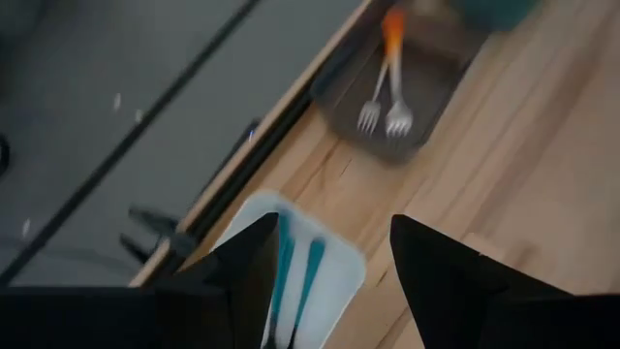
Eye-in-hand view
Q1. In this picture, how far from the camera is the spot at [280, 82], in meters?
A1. 1.447

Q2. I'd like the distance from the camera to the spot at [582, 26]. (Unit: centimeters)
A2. 40.4

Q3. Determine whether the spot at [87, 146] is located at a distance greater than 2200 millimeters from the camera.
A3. No

